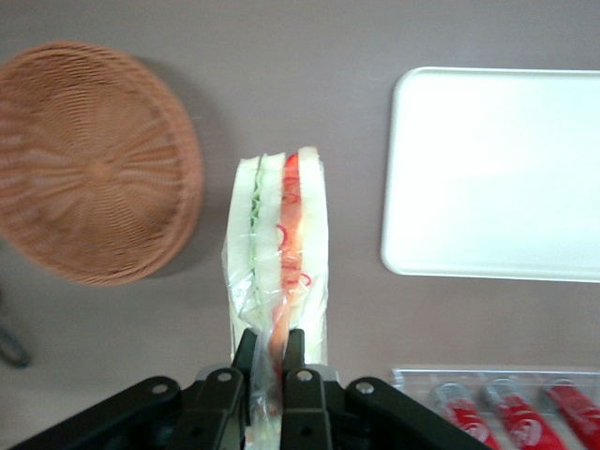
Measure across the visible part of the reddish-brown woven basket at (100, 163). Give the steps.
True span ≈ 28.9 cm
Edge pixels: (101, 47), (101, 284)
Apparent span = 284 − 47 = 237 px
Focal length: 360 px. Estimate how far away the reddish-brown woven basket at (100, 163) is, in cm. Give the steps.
Depth = focal length × true span / apparent span = 360 × 28.9 / 237 = 43.9 cm
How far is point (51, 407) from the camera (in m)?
0.595
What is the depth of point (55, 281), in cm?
53.9
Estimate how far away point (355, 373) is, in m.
0.553
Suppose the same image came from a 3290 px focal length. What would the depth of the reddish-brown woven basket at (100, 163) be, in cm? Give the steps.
Depth = focal length × true span / apparent span = 3290 × 28.9 / 237 = 401.2 cm
